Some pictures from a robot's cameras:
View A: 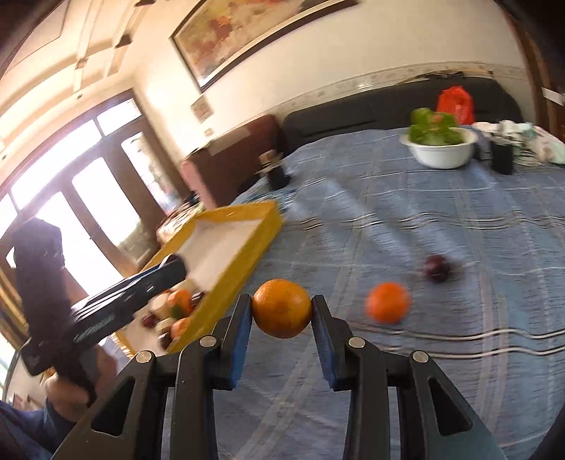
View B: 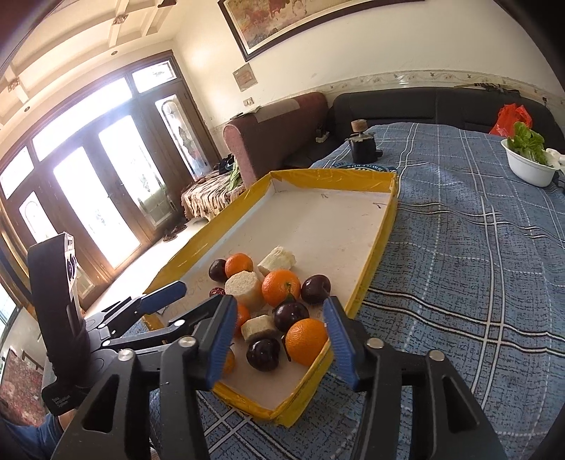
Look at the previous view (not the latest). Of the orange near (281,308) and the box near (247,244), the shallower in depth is the orange.
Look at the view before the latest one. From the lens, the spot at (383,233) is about 0.25 m away.
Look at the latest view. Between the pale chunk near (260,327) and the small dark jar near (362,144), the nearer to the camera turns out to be the pale chunk.
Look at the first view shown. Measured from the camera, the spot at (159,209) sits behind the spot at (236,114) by 0.92 m.
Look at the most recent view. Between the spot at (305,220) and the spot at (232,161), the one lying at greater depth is the spot at (232,161).
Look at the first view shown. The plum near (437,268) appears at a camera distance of 0.16 m.
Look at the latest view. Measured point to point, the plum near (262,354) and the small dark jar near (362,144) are 0.43 m apart.
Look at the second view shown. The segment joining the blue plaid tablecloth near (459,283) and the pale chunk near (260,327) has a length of 0.19 m.
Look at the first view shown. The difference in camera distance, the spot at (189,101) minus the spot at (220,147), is 0.72 m.
